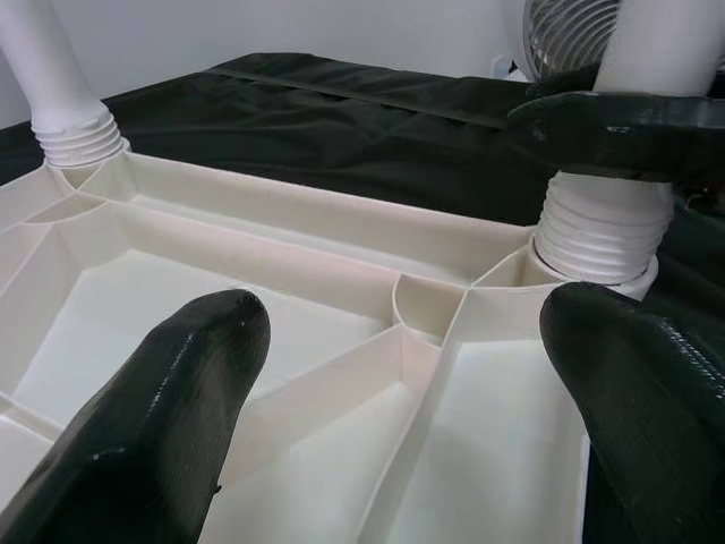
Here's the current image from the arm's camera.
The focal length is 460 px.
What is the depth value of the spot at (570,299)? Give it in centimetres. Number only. 9.2
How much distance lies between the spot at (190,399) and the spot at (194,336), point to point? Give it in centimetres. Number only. 1.1
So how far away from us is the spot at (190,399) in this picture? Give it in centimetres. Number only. 6.5
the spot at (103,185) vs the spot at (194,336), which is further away spot at (103,185)
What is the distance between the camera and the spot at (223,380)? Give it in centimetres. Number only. 7.8
